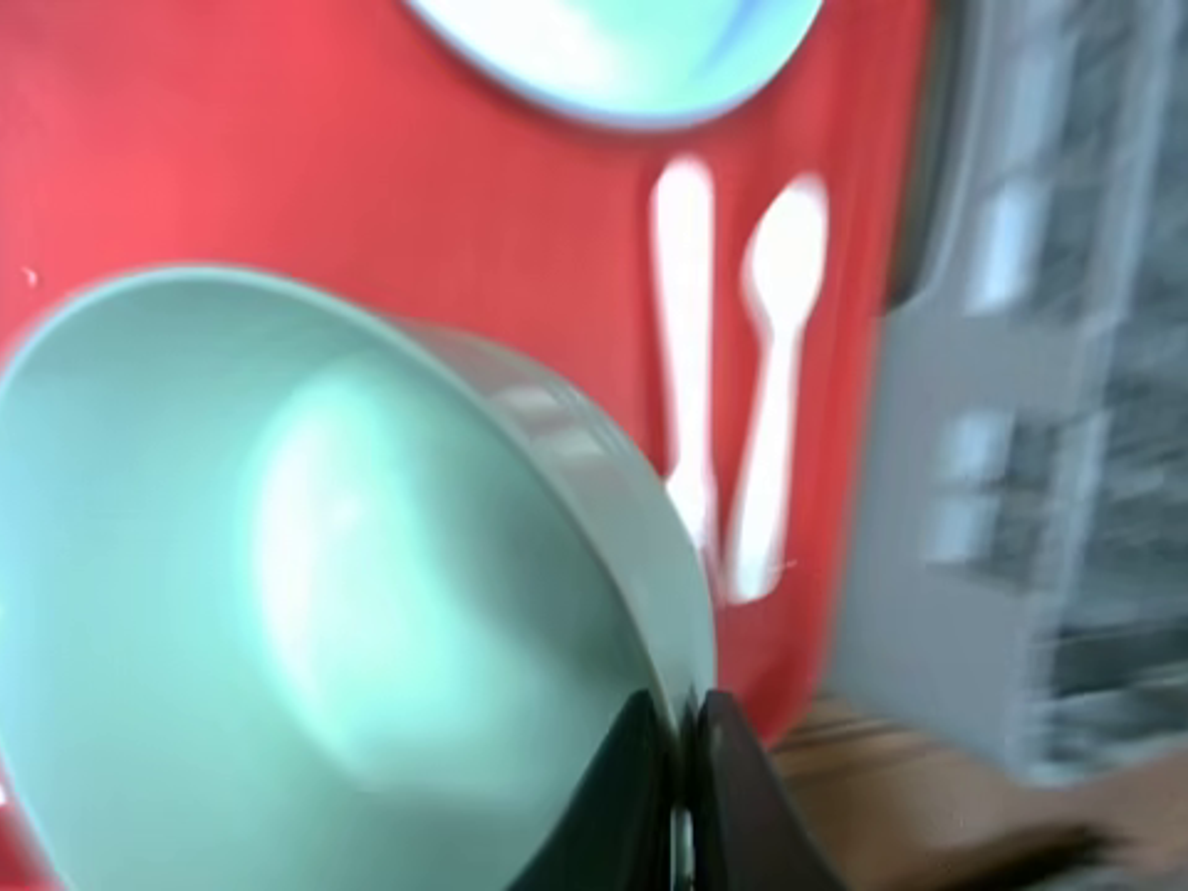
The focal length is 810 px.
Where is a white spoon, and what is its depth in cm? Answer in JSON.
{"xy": [783, 271], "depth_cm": 30.2}
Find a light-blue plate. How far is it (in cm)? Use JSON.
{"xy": [624, 63], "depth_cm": 25.8}
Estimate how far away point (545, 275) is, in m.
0.258
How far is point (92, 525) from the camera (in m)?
0.121
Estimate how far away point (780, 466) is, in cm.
31.5
